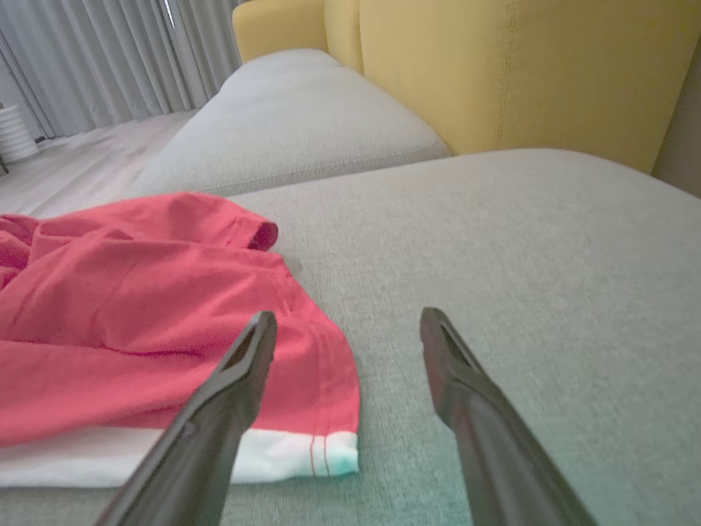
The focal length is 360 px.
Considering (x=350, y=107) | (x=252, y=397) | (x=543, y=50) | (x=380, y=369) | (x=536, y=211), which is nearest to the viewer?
(x=252, y=397)

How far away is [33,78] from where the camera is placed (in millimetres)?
2920

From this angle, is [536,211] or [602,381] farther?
[536,211]

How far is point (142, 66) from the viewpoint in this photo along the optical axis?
119.97 inches

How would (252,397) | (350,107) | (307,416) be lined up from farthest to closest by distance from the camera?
(350,107), (307,416), (252,397)

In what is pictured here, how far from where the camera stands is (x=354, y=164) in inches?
22.34

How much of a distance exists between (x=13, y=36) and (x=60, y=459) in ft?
13.402

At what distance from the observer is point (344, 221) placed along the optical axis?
295mm

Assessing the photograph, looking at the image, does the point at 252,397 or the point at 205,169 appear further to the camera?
the point at 205,169

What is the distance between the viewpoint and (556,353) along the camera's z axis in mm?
169

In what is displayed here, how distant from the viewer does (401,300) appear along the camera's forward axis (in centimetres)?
20.7

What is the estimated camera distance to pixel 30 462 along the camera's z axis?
14.6cm

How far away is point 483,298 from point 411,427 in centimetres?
8.9

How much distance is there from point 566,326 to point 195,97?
12.089 feet

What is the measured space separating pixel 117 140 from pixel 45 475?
120.90 inches

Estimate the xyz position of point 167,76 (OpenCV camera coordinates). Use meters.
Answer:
(-1.550, -1.579, 3.112)

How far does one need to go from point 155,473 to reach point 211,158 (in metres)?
0.605

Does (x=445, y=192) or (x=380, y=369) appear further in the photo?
(x=445, y=192)

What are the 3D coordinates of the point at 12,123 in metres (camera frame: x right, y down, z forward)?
(-2.361, -0.984, 2.460)

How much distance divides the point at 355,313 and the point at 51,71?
4004mm

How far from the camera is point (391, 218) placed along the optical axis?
29.1 cm

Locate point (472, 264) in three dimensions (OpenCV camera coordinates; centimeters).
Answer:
(7.7, 0.1, 23.0)

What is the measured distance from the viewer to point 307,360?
0.523ft
